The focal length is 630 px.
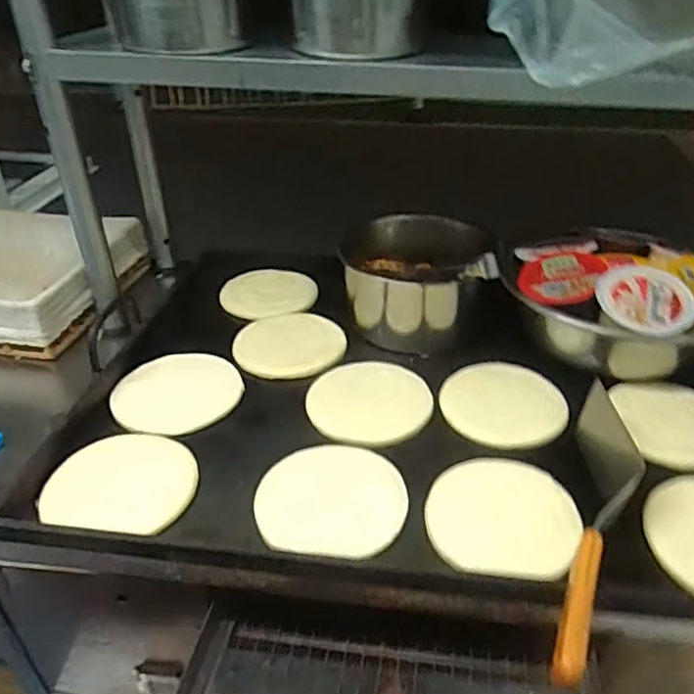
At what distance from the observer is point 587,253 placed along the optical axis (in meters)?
0.710

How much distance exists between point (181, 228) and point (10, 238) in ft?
0.818

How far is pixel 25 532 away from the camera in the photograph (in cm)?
49.2

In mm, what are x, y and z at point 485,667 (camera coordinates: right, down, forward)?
(110, 251, 485)

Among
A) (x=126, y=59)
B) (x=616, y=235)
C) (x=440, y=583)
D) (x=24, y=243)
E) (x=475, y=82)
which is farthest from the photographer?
(x=24, y=243)

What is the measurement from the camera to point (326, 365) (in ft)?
2.262

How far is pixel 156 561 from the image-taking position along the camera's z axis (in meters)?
0.478

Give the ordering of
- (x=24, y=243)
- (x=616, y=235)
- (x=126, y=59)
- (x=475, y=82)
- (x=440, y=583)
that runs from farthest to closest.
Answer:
(x=24, y=243) > (x=616, y=235) > (x=126, y=59) > (x=475, y=82) > (x=440, y=583)

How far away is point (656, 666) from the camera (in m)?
0.456

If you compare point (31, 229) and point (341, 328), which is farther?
point (31, 229)

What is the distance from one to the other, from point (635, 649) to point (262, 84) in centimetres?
58.2

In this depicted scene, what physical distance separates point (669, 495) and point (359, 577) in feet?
0.915

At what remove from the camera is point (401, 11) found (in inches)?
24.80

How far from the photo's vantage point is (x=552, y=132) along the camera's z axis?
0.742 meters

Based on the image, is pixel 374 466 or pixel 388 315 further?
pixel 388 315

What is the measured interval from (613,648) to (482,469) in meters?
0.170

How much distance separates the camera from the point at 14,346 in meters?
0.755

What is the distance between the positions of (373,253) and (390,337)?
0.170 meters

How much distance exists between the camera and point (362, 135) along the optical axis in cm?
74.5

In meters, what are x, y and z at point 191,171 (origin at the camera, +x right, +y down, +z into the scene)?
(-0.228, -0.260, 0.940)

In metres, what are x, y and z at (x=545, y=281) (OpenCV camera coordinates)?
(0.212, -0.070, 0.656)

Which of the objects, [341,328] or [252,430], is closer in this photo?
[252,430]

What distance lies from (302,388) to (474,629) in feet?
0.949
